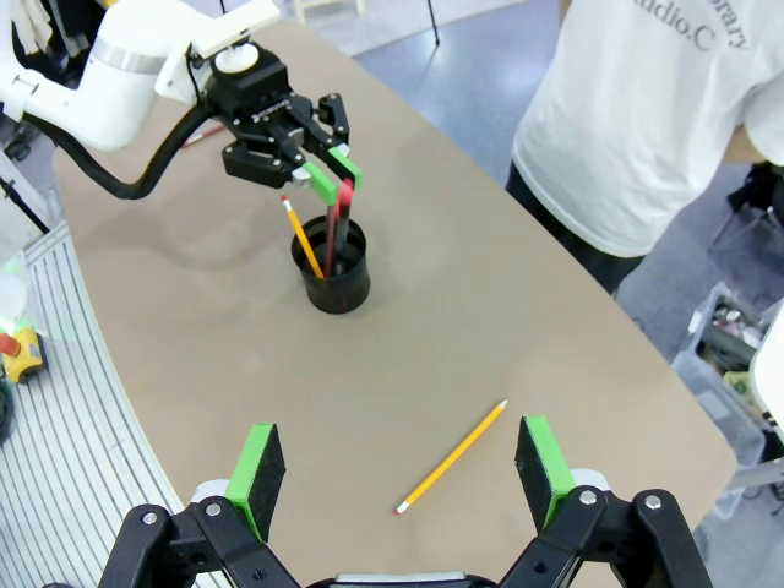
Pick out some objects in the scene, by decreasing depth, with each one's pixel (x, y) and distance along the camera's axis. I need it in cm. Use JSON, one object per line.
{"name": "clear plastic bin", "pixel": [747, 441], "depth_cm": 125.0}
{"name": "black pencil cup", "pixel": [343, 292], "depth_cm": 50.8}
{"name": "yellow pencil", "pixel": [495, 413], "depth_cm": 49.7}

